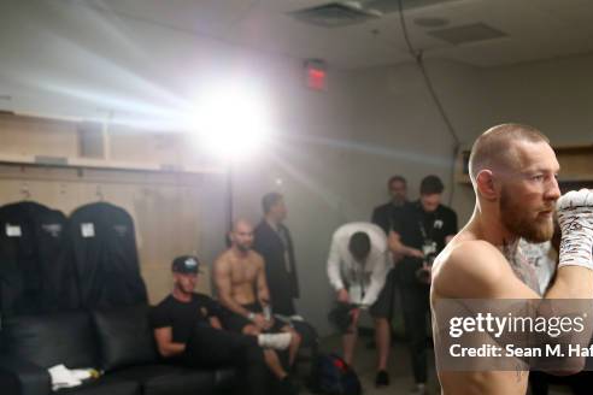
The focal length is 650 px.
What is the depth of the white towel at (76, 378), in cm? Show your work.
Edges: (50, 380), (99, 372)
True span ≈ 27.1 cm
Apparent span = √((99 - 50)² + (380 - 372)²) = 50 px
Depth = focal length × true span / apparent span = 650 × 27.1 / 50 = 352.3 cm
